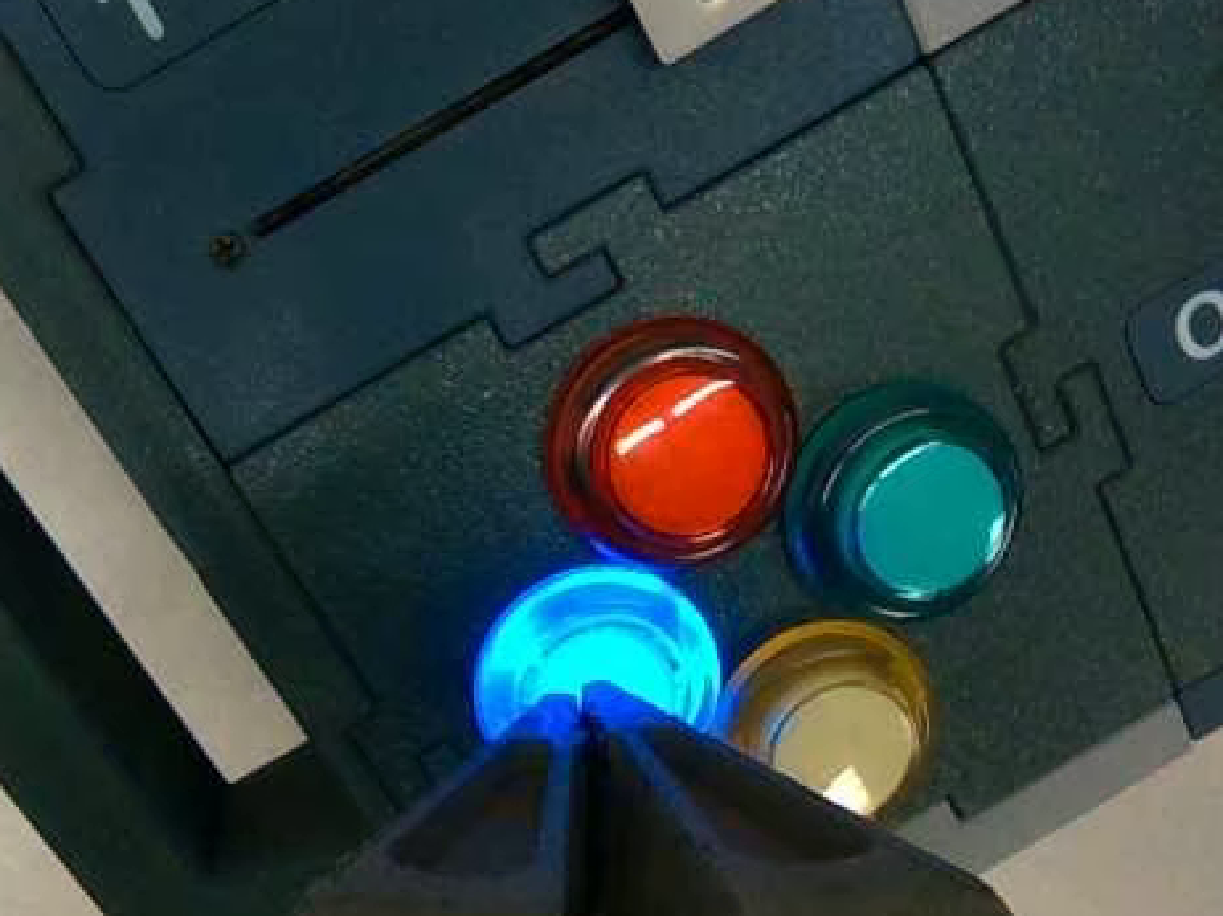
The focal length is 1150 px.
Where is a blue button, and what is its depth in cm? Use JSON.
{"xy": [596, 647], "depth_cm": 14.6}
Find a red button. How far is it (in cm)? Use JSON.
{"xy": [673, 443], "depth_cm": 14.0}
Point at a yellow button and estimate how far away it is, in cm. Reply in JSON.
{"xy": [827, 713], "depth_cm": 15.4}
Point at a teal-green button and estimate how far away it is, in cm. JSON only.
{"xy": [904, 504], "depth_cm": 14.6}
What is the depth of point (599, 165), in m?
0.138
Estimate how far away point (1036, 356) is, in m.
0.153
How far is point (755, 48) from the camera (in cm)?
13.7
